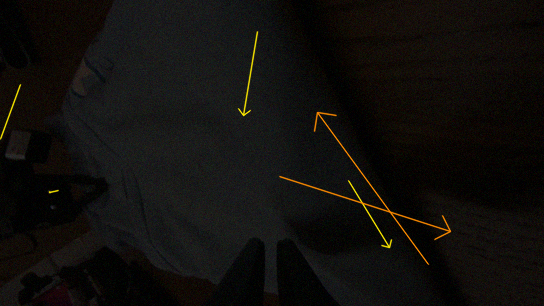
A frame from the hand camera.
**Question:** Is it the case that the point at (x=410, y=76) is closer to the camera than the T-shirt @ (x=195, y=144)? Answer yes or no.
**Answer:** Yes

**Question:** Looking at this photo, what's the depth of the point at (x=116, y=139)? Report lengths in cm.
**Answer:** 21.5 cm

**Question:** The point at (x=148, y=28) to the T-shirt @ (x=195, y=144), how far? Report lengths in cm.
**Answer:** 6.0 cm

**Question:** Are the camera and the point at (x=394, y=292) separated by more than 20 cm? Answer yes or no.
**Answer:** No

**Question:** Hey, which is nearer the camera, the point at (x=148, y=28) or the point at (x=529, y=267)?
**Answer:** The point at (x=529, y=267)

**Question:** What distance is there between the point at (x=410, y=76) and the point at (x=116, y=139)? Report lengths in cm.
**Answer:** 21.1 cm

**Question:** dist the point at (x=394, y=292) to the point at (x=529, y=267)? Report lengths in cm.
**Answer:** 4.1 cm

